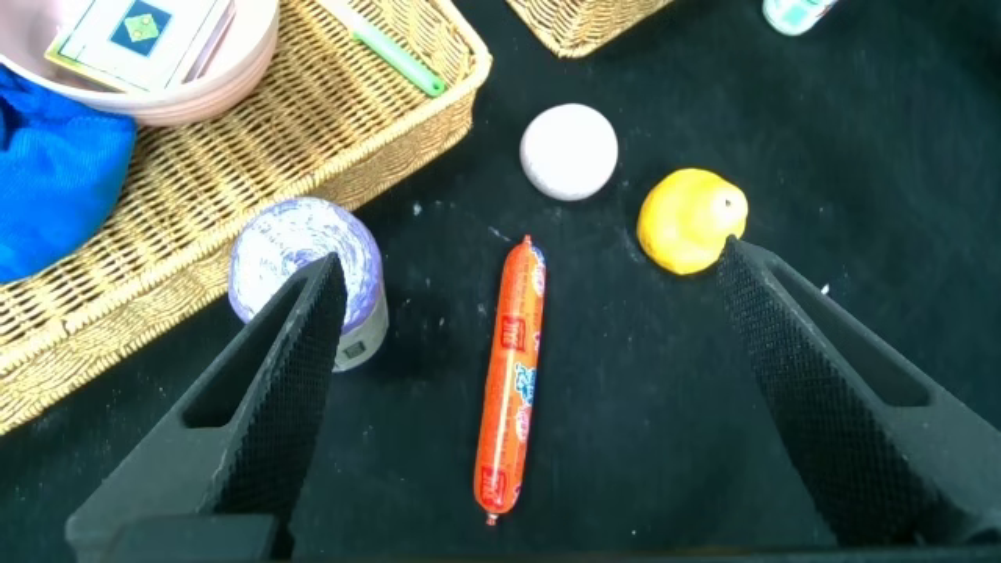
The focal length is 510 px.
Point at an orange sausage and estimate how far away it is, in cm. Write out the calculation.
Location: (513, 376)
Edges: (491, 525), (530, 239)
Size in pixels = sqrt((530 - 491)**2 + (525 - 239)**2) = 289 px
True size ~ 17.5 cm
Depth = focal length * true size / size in pixels = 510 * 17.5 / 289 = 30.9 cm
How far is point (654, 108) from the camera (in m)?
0.41
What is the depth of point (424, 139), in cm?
32.5
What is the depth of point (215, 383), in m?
0.09
